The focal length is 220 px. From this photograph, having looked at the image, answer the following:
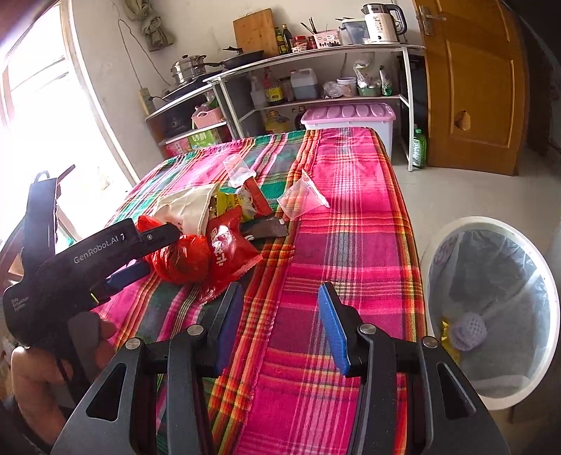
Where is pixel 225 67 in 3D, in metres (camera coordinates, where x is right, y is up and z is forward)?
(-0.328, 1.031, 0.997)

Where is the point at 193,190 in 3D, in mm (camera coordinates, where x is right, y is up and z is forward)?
(-104, 54, 243)

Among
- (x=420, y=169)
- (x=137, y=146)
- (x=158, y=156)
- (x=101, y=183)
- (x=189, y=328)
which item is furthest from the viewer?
(x=101, y=183)

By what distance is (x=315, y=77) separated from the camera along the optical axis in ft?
3.58

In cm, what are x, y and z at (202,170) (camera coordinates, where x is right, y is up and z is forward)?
(-15.7, 13.3, 40.7)

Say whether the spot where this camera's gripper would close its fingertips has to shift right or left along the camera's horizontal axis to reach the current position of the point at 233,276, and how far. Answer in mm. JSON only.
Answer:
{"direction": "left", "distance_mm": 40}

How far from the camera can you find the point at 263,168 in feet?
1.10

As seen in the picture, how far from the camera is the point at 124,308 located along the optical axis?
7.86 inches

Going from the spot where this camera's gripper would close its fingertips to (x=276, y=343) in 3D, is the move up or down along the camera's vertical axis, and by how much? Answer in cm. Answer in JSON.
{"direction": "down", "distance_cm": 4.1}

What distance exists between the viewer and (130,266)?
0.660 ft

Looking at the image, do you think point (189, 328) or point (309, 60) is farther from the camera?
point (309, 60)

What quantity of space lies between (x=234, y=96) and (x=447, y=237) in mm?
1349

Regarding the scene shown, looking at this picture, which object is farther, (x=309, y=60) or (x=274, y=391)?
(x=309, y=60)

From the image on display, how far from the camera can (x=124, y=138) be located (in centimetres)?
112.4

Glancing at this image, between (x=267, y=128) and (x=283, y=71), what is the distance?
46.1cm

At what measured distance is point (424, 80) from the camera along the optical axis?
0.71 metres

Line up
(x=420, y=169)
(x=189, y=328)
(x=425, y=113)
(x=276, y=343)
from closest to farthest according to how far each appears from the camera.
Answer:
(x=189, y=328), (x=276, y=343), (x=425, y=113), (x=420, y=169)

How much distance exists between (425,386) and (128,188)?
1.88m

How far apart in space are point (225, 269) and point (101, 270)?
10.5 cm

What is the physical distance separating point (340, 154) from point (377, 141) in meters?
0.09

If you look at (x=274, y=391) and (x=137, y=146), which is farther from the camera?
(x=137, y=146)

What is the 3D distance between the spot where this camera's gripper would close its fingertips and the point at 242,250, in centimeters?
6.7

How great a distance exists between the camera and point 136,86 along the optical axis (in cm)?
102.6

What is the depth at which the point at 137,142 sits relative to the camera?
4.037ft

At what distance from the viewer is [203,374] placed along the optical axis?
0.06 meters

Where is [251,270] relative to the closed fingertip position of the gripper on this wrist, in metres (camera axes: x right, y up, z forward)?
(-0.026, 0.005, 0.066)

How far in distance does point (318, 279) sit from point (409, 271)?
0.08 meters
